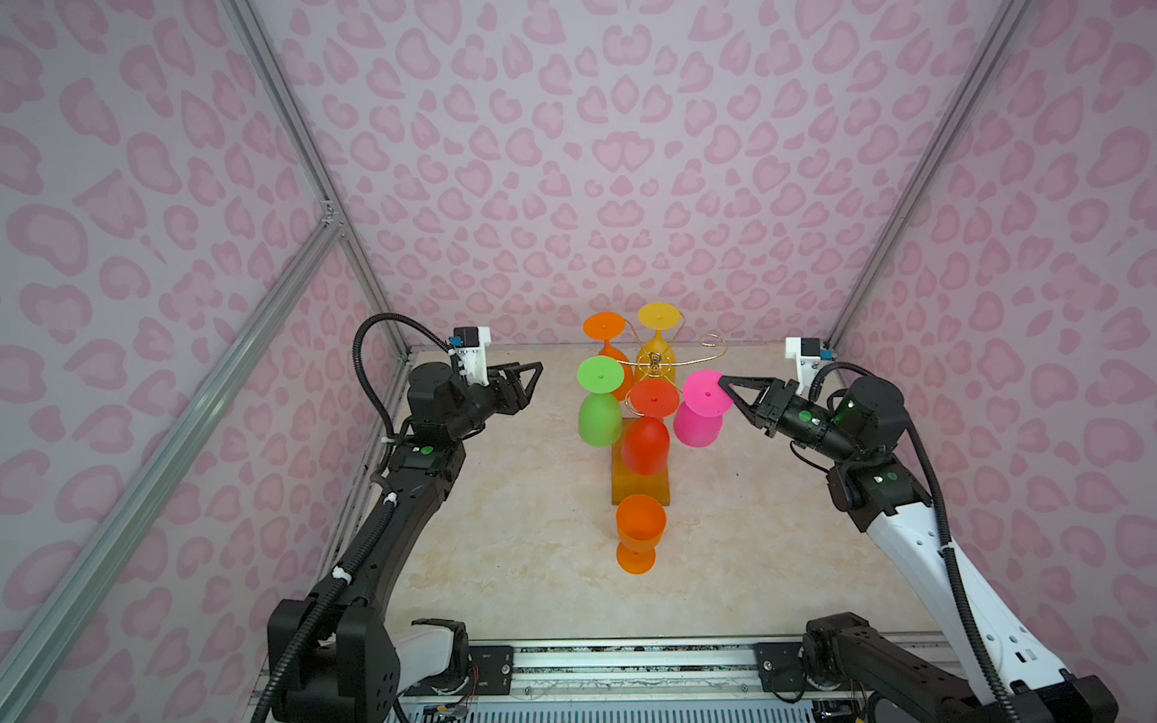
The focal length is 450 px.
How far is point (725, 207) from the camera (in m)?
0.975
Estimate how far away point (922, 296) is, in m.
0.947
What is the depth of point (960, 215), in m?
0.844
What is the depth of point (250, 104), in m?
0.732
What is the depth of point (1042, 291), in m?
0.701
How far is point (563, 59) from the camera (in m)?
0.775
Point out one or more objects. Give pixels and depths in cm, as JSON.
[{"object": "aluminium diagonal frame bar", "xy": [118, 524], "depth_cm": 50.6}, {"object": "aluminium base rail front", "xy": [725, 670], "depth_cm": 76.4}]
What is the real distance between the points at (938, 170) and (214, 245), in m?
1.260
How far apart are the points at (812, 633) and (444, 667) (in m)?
0.541
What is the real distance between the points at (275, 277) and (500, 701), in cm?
81.5
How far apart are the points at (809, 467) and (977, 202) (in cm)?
62.3
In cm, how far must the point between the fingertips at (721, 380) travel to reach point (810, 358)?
12.4
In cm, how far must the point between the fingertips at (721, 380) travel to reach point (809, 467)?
16.8
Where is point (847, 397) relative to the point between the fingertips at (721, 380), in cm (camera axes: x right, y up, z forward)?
11.3, -2.2, -13.6
